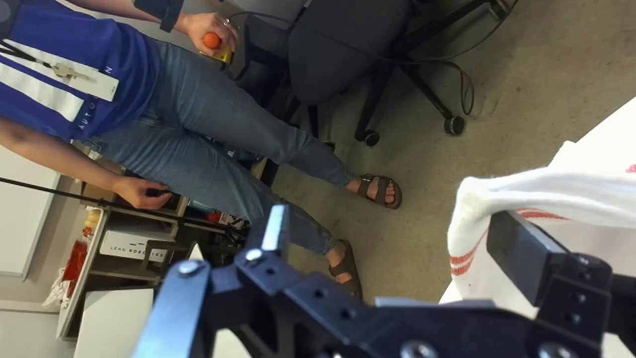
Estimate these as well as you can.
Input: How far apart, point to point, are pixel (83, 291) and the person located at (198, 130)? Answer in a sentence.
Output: The distance separating pixel (83, 291) and the person located at (198, 130) is roughly 2.9 ft.
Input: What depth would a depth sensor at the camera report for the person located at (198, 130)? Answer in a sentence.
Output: From the viewpoint of this photo, the person located at (198, 130) is 3.2 ft away.
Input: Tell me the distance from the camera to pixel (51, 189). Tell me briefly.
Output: From the lens, pixel (51, 189) is about 4.6 ft away.
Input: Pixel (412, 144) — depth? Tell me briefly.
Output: The depth at pixel (412, 144) is 5.1 ft.
